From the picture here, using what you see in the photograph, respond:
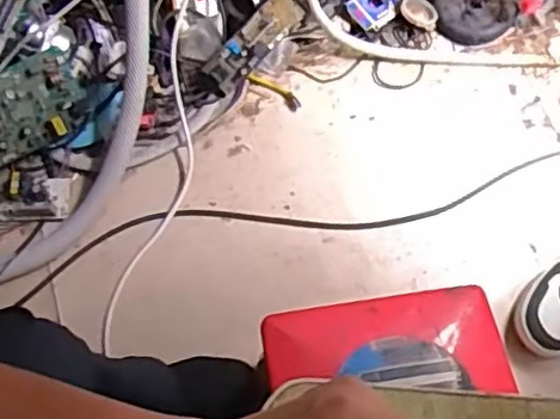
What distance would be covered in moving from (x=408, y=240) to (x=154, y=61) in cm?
47.8

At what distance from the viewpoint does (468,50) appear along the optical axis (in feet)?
3.871

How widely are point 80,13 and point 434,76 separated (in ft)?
1.897

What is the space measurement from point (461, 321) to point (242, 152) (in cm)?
45.3

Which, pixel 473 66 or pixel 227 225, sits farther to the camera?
pixel 473 66

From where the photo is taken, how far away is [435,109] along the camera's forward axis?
3.763 ft

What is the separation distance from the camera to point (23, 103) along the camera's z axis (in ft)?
3.288

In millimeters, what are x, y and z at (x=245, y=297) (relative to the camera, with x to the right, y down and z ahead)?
(-50, 126, 1017)

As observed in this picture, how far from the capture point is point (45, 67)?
1.001 metres

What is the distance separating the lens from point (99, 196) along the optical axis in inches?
40.61

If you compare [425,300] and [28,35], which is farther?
[28,35]

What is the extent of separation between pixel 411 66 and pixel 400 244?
0.310 meters

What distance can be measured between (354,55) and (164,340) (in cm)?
55.0

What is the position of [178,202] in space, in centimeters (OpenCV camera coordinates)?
(-15.2, -1.1, 104.6)

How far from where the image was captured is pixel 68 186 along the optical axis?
1.032 metres

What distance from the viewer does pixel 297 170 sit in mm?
1088

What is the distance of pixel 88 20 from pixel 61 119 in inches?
6.94

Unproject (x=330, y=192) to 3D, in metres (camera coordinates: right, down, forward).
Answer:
(0.075, -0.026, 1.075)

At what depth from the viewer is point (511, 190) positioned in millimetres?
1096

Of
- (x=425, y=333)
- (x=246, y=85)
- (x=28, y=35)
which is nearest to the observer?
(x=425, y=333)

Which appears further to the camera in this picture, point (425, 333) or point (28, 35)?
point (28, 35)

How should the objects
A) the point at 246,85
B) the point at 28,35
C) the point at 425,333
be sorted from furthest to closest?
the point at 246,85
the point at 28,35
the point at 425,333

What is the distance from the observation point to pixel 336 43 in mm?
1155
